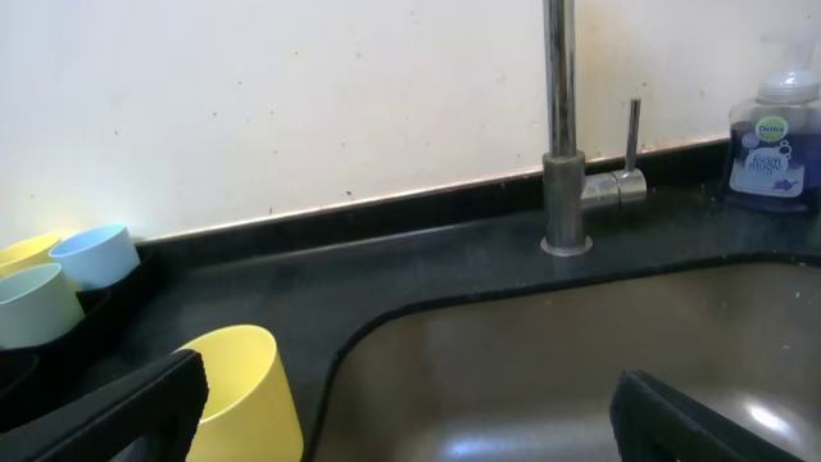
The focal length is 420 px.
A mislabeled point sits on the yellow cup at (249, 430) although it was supposed to mark the faucet. Is the mistake an offset to the left or right?
Answer:
left
If the image were flipped only top to bottom, which side of the yellow cup would the faucet be on, left or right?
Answer:
right
Suppose scene points in front of the lens get negative z values. Which object's z is the maximum of the two, the faucet or the yellow cup?
Answer:
the yellow cup
